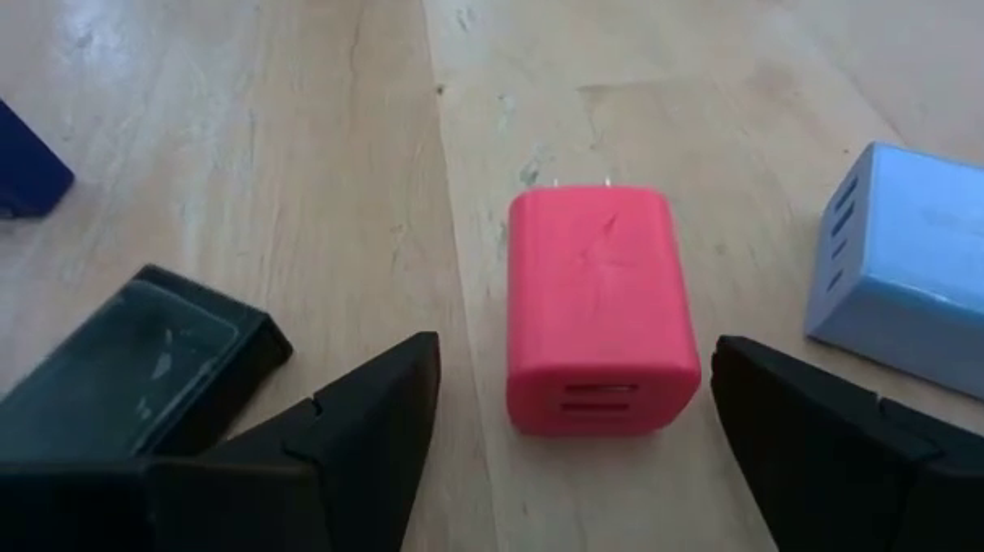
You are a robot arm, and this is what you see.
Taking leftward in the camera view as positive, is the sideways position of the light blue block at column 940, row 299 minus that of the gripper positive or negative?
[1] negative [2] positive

1

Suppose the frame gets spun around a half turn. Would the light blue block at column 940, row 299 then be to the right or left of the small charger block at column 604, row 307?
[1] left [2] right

1

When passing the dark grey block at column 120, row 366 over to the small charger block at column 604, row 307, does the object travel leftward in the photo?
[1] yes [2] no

2

